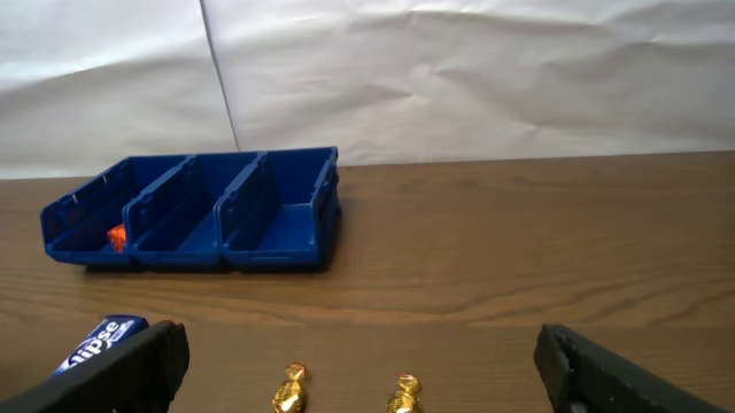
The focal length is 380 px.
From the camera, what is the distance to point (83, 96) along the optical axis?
24.48 inches

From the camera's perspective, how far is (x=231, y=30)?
539mm

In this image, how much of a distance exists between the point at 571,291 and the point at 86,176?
796 millimetres

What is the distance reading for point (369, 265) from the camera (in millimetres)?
393

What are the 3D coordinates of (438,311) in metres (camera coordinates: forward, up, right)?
(0.329, -0.089, 0.064)

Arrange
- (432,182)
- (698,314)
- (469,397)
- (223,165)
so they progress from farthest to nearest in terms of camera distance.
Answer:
1. (432,182)
2. (223,165)
3. (698,314)
4. (469,397)

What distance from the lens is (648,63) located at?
1.690 feet

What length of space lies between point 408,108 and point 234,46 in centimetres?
27.2

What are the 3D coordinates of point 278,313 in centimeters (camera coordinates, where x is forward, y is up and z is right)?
(34.1, -9.4, -7.9)

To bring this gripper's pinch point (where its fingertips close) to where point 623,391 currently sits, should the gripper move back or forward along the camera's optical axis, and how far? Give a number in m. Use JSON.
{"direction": "back", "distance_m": 0.031}

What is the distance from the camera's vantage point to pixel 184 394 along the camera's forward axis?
277 mm

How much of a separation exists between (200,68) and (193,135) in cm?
11.6

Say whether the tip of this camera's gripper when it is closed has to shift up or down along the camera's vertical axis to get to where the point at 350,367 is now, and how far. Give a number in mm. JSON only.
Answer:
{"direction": "down", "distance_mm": 90}

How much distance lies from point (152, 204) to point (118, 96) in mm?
331

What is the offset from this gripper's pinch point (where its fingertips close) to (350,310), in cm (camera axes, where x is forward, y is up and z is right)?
(24.0, -6.0, -1.4)

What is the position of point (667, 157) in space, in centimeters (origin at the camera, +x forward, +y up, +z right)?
(55.1, 7.8, 44.6)

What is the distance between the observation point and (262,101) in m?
0.586

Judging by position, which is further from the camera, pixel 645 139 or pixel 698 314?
pixel 645 139

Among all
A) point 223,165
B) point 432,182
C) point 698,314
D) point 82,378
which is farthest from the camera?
point 432,182

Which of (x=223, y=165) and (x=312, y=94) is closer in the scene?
(x=223, y=165)

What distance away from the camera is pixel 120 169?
18.84 inches

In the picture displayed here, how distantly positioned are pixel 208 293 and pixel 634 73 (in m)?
0.619

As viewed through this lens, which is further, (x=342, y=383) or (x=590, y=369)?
(x=342, y=383)

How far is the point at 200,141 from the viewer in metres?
0.638

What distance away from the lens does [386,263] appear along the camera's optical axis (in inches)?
15.46

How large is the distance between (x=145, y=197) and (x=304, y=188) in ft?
0.615

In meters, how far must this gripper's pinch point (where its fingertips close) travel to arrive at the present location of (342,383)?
0.201
